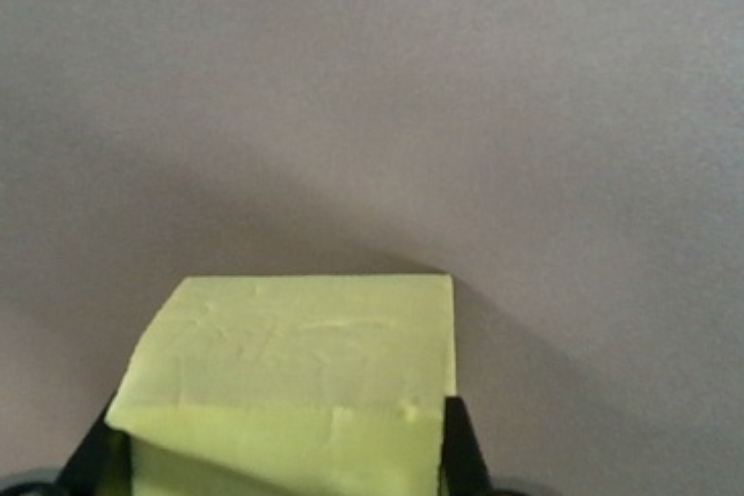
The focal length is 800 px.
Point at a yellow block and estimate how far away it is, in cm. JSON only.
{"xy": [279, 405], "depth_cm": 13.4}
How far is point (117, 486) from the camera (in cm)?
13.4
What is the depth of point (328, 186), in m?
0.18
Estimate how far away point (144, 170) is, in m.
0.19
